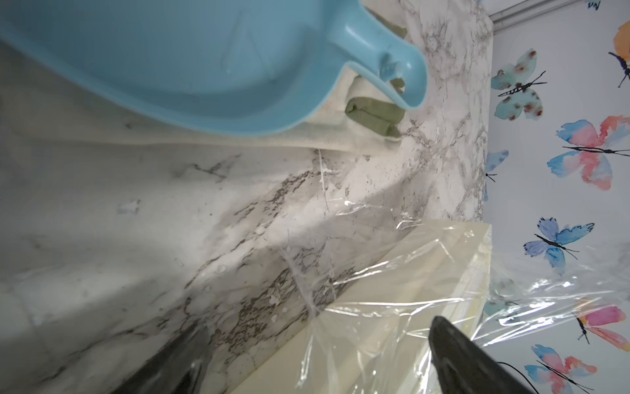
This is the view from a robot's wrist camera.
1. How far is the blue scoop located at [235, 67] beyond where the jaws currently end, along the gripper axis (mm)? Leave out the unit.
59
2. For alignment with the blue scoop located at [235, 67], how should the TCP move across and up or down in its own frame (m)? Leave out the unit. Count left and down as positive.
[0.04, -0.09]
